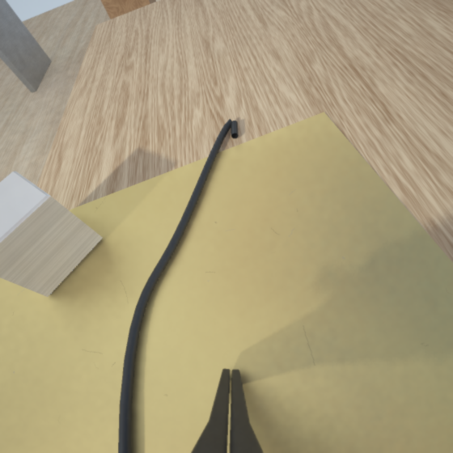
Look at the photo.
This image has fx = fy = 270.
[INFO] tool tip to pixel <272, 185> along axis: 0.07 metres
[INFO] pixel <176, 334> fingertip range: 0.04 metres
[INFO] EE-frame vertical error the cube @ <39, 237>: 0.07 metres up
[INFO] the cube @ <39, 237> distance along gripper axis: 0.04 metres
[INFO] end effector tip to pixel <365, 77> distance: 0.27 metres
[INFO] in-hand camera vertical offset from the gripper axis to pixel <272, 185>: 0.11 metres up
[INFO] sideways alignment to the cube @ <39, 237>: 0.13 metres to the left
